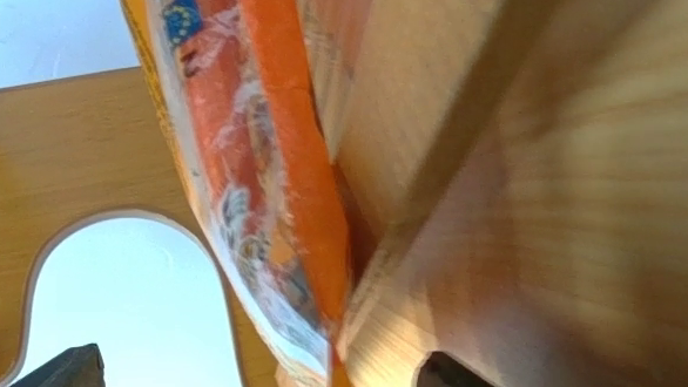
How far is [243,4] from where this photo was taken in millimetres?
157

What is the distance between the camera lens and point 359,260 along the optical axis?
5.70 inches

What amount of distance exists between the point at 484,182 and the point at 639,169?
0.046 m

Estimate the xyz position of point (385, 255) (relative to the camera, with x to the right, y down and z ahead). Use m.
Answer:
(0.007, 0.011, 0.140)

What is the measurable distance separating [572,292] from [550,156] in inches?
0.81

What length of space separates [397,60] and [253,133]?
0.174 feet

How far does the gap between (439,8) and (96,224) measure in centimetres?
30.3

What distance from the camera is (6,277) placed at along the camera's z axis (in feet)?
1.101

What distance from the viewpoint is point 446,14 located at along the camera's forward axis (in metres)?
0.084

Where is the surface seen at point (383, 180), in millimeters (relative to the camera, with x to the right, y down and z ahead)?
(6, -2, 119)

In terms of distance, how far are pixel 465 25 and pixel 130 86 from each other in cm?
32.2

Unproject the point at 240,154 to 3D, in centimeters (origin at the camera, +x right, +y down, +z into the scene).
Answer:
(-2.0, -0.7, 14.7)

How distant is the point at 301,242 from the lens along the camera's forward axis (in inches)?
5.41

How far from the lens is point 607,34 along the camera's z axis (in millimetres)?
98

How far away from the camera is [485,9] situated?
0.253 ft

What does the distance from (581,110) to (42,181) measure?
0.305 m

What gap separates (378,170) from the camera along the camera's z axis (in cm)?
12.0

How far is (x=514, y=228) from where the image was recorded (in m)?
0.132
